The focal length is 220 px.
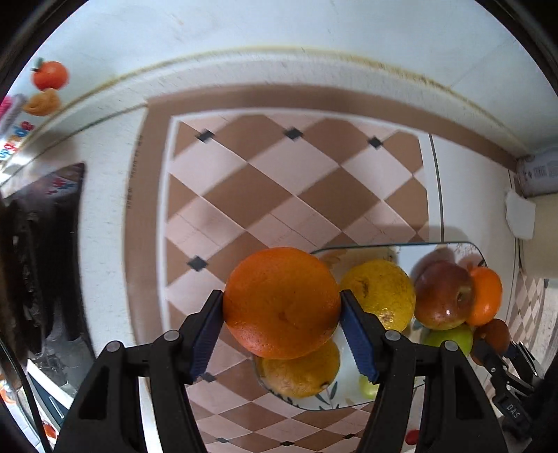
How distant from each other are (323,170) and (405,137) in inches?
4.24

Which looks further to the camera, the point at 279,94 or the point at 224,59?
the point at 279,94

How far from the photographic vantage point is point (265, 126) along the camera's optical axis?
0.582 ft

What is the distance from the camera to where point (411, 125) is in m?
0.183

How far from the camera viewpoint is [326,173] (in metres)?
0.179

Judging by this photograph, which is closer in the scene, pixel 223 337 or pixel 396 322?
pixel 396 322

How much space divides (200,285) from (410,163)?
0.773 ft

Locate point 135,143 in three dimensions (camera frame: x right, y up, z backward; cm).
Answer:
(-15.3, 9.9, -17.2)

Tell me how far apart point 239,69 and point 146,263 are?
0.201 meters

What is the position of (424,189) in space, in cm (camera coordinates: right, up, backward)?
(15.0, 4.9, -18.2)

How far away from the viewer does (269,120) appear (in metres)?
0.177

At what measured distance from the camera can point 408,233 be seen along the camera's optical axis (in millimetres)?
181

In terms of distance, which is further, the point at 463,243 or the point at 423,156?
the point at 423,156

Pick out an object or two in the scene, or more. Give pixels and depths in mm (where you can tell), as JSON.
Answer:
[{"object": "dark stove", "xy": [38, 265]}, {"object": "reddish apple", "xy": [443, 294], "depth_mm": 125}, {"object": "patterned plate", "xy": [401, 249], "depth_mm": 154}]

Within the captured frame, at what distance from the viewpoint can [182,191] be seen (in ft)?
0.569

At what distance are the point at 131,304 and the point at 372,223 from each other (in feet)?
0.810

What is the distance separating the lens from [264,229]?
0.577 ft

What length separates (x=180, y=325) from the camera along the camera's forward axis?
0.562 ft
